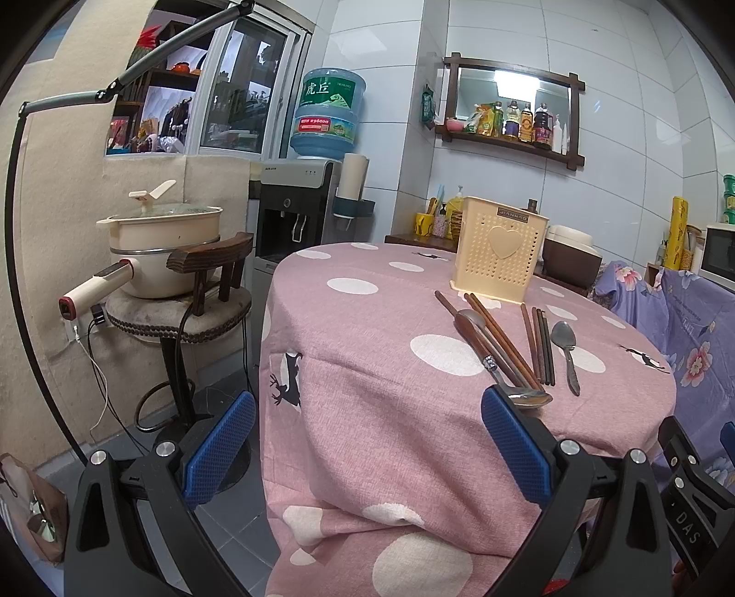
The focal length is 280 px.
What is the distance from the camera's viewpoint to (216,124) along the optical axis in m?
0.780

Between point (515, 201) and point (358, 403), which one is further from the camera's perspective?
point (515, 201)

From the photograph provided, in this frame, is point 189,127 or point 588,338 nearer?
point 588,338

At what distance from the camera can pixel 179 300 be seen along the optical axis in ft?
1.570

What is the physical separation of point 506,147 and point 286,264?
1.275 meters

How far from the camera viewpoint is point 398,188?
1055mm

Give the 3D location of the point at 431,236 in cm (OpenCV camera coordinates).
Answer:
(29.4, -33.3, 125.8)

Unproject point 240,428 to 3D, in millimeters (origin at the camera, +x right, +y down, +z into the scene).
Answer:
(-48, 45, 91)

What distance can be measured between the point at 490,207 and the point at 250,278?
3.329 ft

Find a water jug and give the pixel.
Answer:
(329, 112)

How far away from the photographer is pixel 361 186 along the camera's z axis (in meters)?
0.910

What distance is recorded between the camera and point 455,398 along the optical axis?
0.583 ft

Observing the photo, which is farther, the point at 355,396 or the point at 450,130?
the point at 450,130

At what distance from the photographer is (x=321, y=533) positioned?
20.1 centimetres

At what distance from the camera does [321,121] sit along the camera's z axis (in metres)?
0.855

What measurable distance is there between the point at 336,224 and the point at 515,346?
0.849 meters

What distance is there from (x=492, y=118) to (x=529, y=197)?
431mm

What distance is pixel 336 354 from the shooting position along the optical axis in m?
0.221
